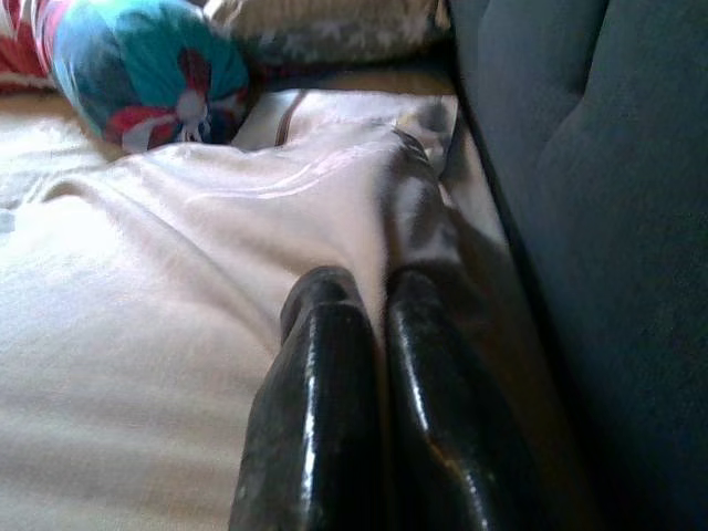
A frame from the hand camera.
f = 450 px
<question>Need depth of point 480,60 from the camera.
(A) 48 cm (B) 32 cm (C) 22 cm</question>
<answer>A</answer>
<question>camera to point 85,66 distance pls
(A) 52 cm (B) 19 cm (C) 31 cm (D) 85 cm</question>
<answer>A</answer>
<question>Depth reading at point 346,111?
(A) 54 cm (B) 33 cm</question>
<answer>A</answer>
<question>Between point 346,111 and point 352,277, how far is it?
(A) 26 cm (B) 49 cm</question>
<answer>B</answer>
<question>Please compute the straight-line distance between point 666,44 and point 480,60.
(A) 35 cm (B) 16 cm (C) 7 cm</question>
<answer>A</answer>
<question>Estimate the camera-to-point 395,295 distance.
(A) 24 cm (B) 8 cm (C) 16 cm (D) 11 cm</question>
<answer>B</answer>
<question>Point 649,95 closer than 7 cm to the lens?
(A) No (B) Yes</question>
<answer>A</answer>
